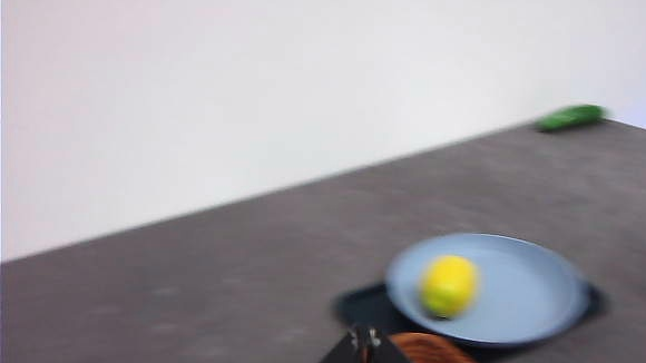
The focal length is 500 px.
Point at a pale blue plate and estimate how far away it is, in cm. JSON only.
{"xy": [532, 292], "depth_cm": 58.0}
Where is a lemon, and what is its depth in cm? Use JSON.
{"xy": [451, 277], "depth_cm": 52.9}
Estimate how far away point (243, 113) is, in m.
0.786
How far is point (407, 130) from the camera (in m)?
0.953
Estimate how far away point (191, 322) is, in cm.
57.2
